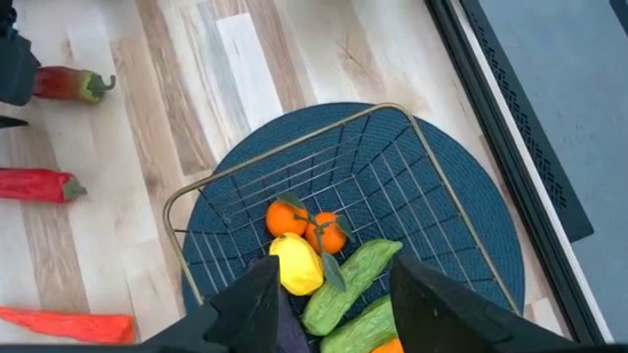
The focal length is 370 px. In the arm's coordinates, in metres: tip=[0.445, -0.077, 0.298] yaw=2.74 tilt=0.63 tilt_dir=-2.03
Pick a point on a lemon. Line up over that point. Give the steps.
Lemon: pixel (302, 269)
Spot straight below the gripper: (299, 298)
Offset right in the picture: about 0.001 m
Offset up in the picture: about 0.026 m
Picture right, in the arm's axes = (cos(yaw), sin(yaw)) = (cos(2.74), sin(2.74)) = (-0.920, 0.391)
Picture up, in the arm's axes = (-sin(yaw), cos(yaw)) = (-0.391, -0.920)
Move = offset right * picture right + offset up * picture up = 0.001 * (-0.920, 0.391) + 0.026 * (-0.391, -0.920) = (-0.011, -0.024) m
Goal = tip + move = (0.445, -0.077) + (-0.011, -0.024) = (0.434, -0.101) m
Distance to move = sqrt((-0.011)^2 + (-0.024)^2) = 0.026 m
Already lined up (within 0.02 m)? 0.026 >= 0.02, so no
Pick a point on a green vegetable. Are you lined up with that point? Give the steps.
Green vegetable: pixel (330, 303)
Spot straight below the gripper: (299, 298)
Offset right in the picture: about 0.029 m
Offset up in the picture: about -0.006 m
Picture right, in the arm's axes = (cos(yaw), sin(yaw)) = (cos(2.74), sin(2.74)) = (-0.920, 0.391)
Picture up, in the arm's axes = (-sin(yaw), cos(yaw)) = (-0.391, -0.920)
Move = offset right * picture right + offset up * picture up = 0.029 * (-0.920, 0.391) + (-0.006) * (-0.391, -0.920) = (-0.024, 0.017) m
Goal = tip + move = (0.445, -0.077) + (-0.024, 0.017) = (0.421, -0.060) m
Distance to move = sqrt((-0.024)^2 + 0.017^2) = 0.029 m
Lined up (within 0.02 m)? 0.029 >= 0.02, so no
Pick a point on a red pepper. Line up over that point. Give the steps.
Red pepper: pixel (63, 83)
Spot straight below the gripper: (299, 298)
Offset right in the picture: about -0.261 m
Offset up in the picture: about 0.227 m
Picture right, in the arm's axes = (cos(yaw), sin(yaw)) = (cos(2.74), sin(2.74)) = (-0.920, 0.391)
Picture up, in the arm's axes = (-sin(yaw), cos(yaw)) = (-0.391, -0.920)
Move = offset right * picture right + offset up * picture up = -0.261 * (-0.920, 0.391) + 0.227 * (-0.391, -0.920) = (0.151, -0.311) m
Goal = tip + move = (0.445, -0.077) + (0.151, -0.311) = (0.596, -0.388) m
Distance to move = sqrt(0.151^2 + (-0.311)^2) = 0.346 m
Already lined up (within 0.02 m)? 0.346 >= 0.02, so no
